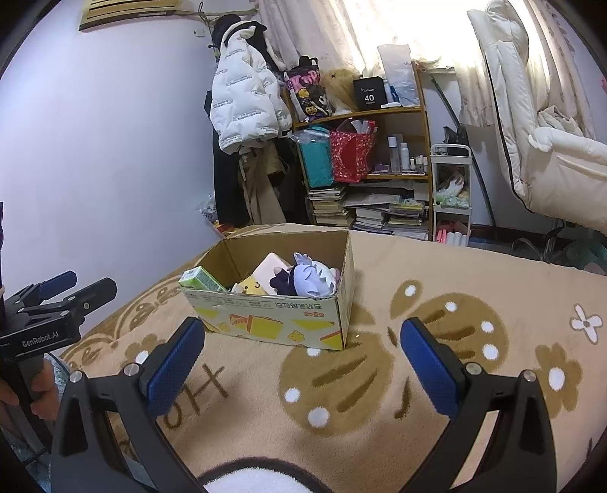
Query: Which is nearer to us in this shot, pixel (153, 152) or pixel (411, 82)? Format: JSON
Result: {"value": "pixel (411, 82)"}
Query: Guess how far pixel (360, 206) is from the lens. I need it in centimetres. Format: JSON
Result: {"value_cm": 122.2}
Query: I'd like the distance from the camera to pixel (414, 162). I need it in centimetres. Format: JSON
Result: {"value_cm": 101.0}
Query: For the log: distance between pixel (443, 203) and pixel (357, 228) (centimetres)? Format: JSON
Result: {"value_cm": 49.9}
Query: For this image, determine the depth of pixel (164, 320). I need it in centimetres. Format: JSON
Result: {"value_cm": 43.2}
Query: Distance from camera to pixel (357, 228): does it exceed 70 cm? Format: JSON
Result: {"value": true}
Query: Length of the straight line joining pixel (411, 82) and pixel (414, 162) (centimetres)? Format: JSON
Result: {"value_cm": 41.0}
Query: i need the depth for pixel (443, 203)
I need it in centimetres. Format: JSON
Result: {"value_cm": 90.5}
